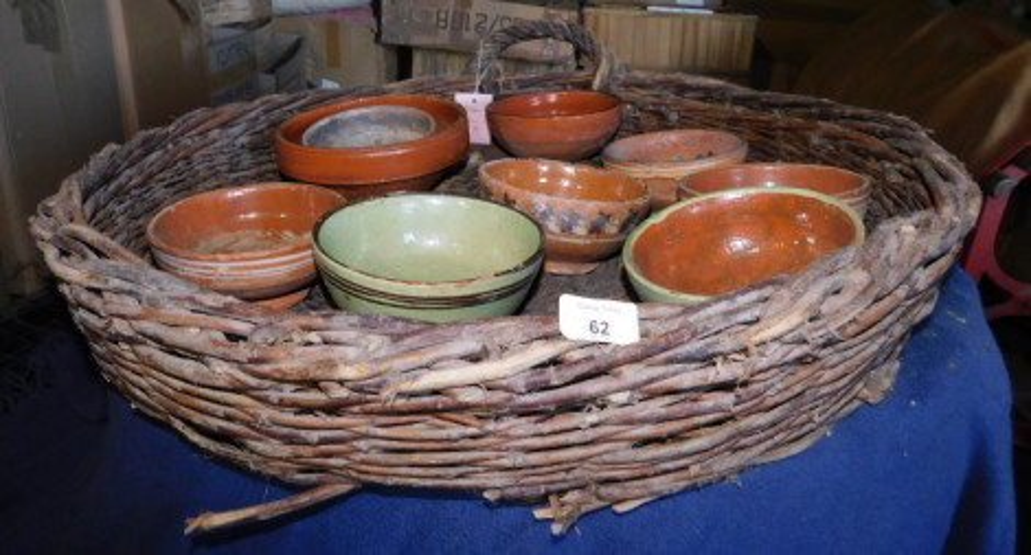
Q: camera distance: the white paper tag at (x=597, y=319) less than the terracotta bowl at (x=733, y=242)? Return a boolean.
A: true
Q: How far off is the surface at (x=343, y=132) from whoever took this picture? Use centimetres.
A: 116.4 cm
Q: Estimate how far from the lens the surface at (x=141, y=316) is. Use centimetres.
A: 76.7 cm
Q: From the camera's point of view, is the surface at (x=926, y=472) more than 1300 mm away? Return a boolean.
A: false
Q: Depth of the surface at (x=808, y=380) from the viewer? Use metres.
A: 0.780 m
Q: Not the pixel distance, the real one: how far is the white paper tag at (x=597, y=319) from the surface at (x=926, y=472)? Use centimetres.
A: 32.0 cm
